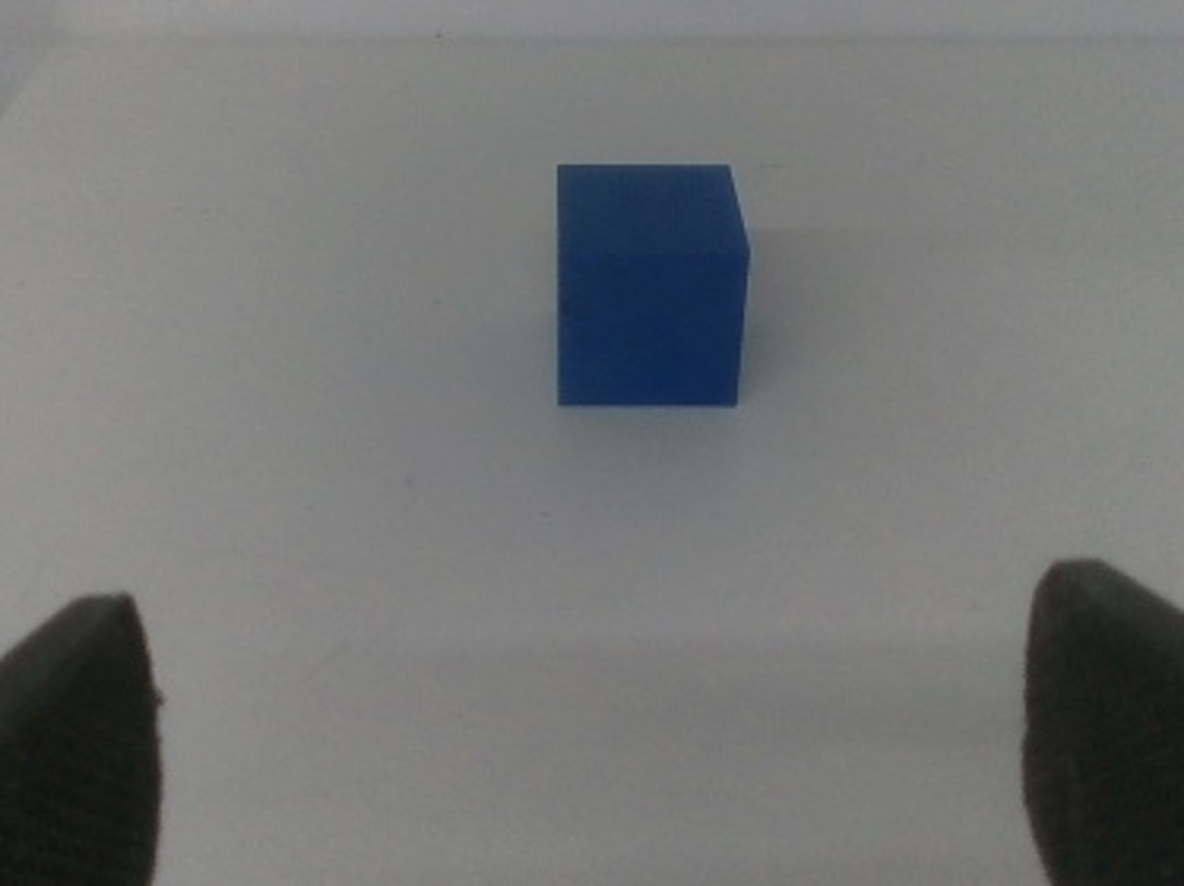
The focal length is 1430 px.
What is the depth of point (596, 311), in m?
0.376
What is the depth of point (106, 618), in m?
0.110
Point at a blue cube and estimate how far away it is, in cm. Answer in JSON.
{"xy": [653, 286], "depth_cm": 37.2}
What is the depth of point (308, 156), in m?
0.532
